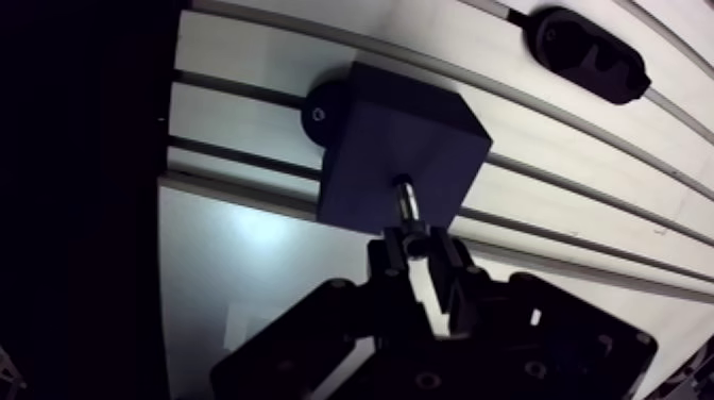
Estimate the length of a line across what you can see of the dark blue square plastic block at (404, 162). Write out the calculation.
True size ≈ 7.6 cm
Opposite edges: (335, 141), (472, 183)
Size in pixels = sqrt((472 - 335)^2 + (183 - 141)^2) = 143 px
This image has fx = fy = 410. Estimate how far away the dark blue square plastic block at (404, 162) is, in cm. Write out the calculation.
Distance = focal length * true size / size in pixels = 410 * 7.6 / 143 = 21.8 cm
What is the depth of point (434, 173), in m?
0.209
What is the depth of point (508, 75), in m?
0.245
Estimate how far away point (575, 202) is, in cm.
30.3
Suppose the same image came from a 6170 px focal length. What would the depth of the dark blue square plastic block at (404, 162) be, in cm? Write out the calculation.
Distance = focal length * true size / size in pixels = 6170 * 7.6 / 143 = 327.9 cm
